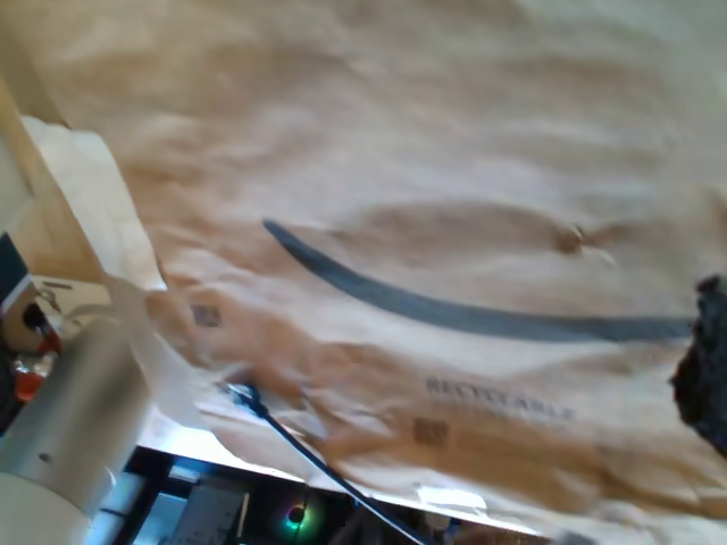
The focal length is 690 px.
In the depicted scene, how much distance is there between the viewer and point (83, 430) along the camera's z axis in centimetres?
53.8

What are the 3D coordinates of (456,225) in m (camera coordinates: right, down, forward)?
(0.045, -0.025, 0.329)

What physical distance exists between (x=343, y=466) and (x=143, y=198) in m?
0.238

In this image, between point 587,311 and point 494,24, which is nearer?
point 494,24

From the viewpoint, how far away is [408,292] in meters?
0.374

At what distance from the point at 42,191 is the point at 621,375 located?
0.412 m

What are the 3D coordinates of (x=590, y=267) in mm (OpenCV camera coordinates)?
(108, -5, 328)

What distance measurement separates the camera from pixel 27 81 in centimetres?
33.5

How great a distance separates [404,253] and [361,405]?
14.8 centimetres

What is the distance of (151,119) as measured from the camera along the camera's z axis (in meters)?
0.332

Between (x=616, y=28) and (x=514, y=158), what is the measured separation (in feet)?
0.219

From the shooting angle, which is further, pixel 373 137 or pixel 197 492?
pixel 197 492

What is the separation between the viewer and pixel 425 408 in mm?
446

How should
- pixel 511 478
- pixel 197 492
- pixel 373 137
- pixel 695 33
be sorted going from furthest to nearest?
1. pixel 197 492
2. pixel 511 478
3. pixel 373 137
4. pixel 695 33

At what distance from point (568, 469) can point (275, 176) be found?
10.43 inches

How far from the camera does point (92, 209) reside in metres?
0.399

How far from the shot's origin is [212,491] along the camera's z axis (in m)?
2.680

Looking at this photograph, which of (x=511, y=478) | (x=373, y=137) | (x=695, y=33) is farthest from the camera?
(x=511, y=478)

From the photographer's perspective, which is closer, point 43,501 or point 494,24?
point 494,24

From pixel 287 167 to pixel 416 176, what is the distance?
6.2 centimetres

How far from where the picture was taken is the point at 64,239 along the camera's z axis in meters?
0.541

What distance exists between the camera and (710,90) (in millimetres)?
251

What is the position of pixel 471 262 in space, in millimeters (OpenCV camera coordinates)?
(56, -7, 345)
